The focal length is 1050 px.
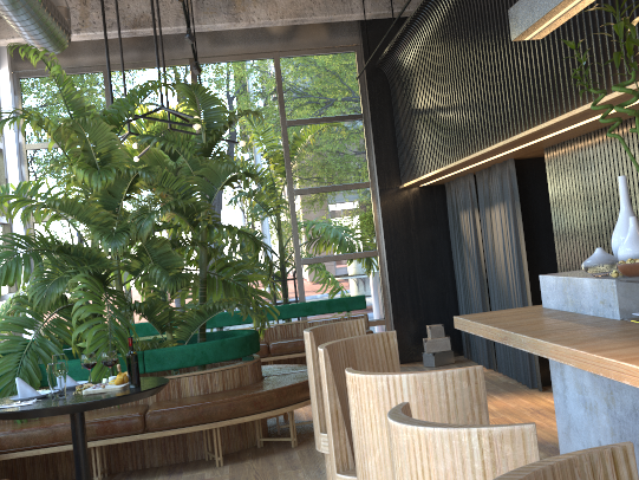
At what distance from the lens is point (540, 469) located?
4.60 feet

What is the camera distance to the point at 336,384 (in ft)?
11.7

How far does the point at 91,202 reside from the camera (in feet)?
28.6

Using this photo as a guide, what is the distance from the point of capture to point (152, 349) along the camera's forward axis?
26.1 feet

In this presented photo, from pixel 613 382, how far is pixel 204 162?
5.19 meters

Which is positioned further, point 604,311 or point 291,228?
point 291,228

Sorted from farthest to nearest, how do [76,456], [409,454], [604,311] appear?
[76,456] → [604,311] → [409,454]

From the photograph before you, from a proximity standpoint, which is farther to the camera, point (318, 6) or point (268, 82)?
point (268, 82)

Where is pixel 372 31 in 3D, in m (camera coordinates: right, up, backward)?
(0.62, 2.45, -12.25)

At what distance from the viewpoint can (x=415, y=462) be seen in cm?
185

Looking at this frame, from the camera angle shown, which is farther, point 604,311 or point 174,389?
point 174,389

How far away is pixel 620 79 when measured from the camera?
201 inches

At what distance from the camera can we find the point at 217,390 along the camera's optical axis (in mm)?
8022

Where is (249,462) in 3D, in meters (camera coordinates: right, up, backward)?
(-0.48, -1.56, -7.57)

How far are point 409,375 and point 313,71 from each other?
1014 cm

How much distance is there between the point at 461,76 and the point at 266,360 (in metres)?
4.40

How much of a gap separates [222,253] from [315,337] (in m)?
7.97

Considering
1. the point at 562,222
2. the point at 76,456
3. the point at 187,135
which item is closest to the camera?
the point at 76,456

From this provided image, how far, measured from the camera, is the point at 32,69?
12.1 metres

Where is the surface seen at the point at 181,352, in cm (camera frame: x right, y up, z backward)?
(-100, -82, -794)

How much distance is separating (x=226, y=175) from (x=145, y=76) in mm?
4243

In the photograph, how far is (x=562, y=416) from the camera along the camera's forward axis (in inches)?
186

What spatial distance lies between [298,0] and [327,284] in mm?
3285
